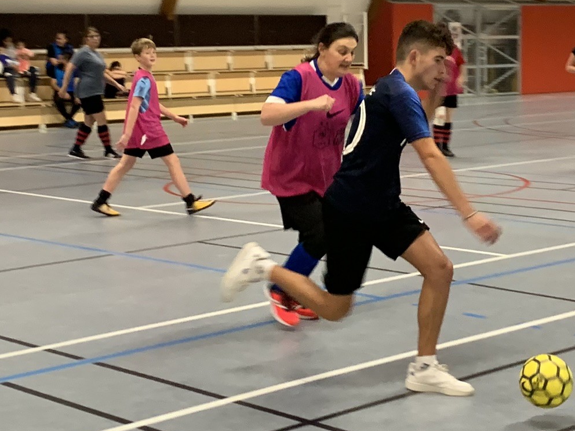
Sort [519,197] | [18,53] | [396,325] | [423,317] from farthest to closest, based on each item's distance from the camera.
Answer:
[18,53] > [519,197] > [396,325] > [423,317]

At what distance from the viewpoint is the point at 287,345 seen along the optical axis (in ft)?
21.4

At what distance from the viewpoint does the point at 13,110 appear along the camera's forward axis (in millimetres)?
24524

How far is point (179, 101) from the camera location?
88.5 ft

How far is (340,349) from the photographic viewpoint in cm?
637

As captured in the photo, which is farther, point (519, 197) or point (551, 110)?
point (551, 110)

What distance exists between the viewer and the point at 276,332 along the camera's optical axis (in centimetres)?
684

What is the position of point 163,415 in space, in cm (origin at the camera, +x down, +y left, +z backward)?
(90, 56, -529)

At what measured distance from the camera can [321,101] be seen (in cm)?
628

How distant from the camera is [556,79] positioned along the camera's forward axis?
117 ft

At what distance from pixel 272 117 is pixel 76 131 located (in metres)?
18.2

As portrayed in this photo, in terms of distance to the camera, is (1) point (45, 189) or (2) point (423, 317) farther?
(1) point (45, 189)

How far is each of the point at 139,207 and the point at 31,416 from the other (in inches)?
278

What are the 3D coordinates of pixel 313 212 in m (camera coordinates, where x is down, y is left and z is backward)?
(-0.02, -0.16, -6.87)

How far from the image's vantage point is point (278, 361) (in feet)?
20.3

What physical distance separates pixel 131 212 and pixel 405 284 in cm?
454

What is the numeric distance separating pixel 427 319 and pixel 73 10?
2293cm

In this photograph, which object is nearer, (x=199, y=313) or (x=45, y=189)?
(x=199, y=313)

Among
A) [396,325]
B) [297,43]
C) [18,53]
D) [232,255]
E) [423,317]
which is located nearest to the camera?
[423,317]

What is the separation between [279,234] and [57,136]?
13.1 m

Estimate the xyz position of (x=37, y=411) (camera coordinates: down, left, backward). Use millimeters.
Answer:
(893, 1141, -5408)

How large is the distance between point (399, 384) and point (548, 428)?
0.92 metres

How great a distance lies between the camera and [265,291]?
8029 mm
